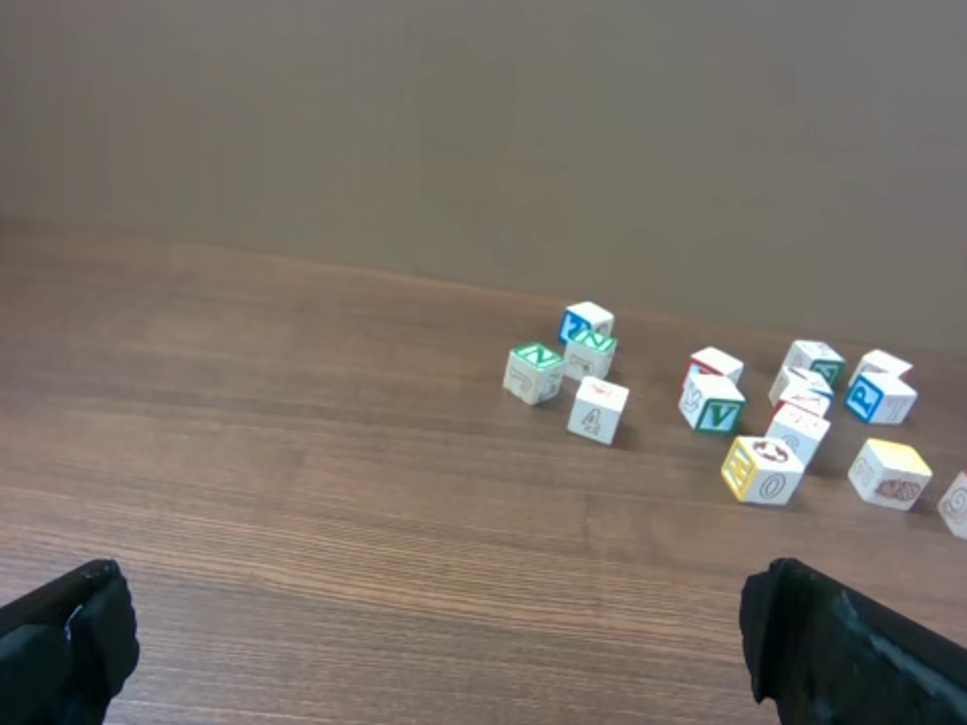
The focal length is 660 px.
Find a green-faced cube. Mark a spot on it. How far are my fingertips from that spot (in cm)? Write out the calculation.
Where the fingertips would meet: at (440, 595), depth ≈ 9.5 cm
Green-faced cube: at (534, 365), depth ≈ 44.4 cm
Forward = object depth − fingertip depth = 44.4 − 9.5 = 34.9 cm
Right of the fingertips ≈ 6.0 cm
Down from the fingertips ≈ -3.3 cm
Straight-line distance = √(forward² + right² + down²) = √(34.9² + 6.0² + (-3.3)²) = 35.6 cm
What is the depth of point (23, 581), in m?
0.279
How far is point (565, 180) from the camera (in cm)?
57.2
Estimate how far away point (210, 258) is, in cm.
59.3
